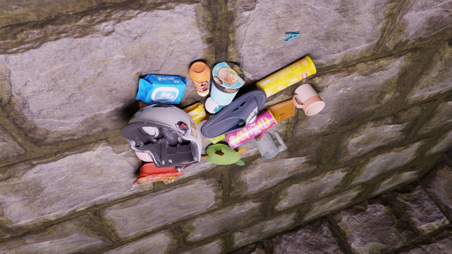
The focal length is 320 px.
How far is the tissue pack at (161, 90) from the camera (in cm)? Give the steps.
Edge pixels: (138, 88), (184, 90)
Actual span across the line of sight ≈ 14.8 cm
Span in the image = √((184 - 138)² + (90 - 88)²) = 46 px
Distance from the camera = focal length · actual span / span in the image = 320 · 14.8 / 46 = 103.0 cm
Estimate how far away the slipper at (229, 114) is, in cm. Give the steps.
Edge pixels: (203, 136), (266, 94)
Actual span across the line of sight ≈ 26.5 cm
Span in the image = √((266 - 203)² + (136 - 94)²) = 76 px
Distance from the camera = focal length · actual span / span in the image = 320 · 26.5 / 76 = 111.6 cm
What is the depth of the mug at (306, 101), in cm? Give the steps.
Edge pixels: (297, 87), (317, 113)
Actual span across the line of sight ≈ 13.1 cm
Span in the image = √((317 - 297)² + (113 - 87)²) = 33 px
Distance from the camera = focal length · actual span / span in the image = 320 · 13.1 / 33 = 127.0 cm
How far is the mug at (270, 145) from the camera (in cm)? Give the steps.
Edge pixels: (259, 151), (281, 137)
Actual span across the line of sight ≈ 11.8 cm
Span in the image = √((281 - 259)² + (151 - 137)²) = 26 px
Distance from the camera = focal length · actual span / span in the image = 320 · 11.8 / 26 = 145.2 cm
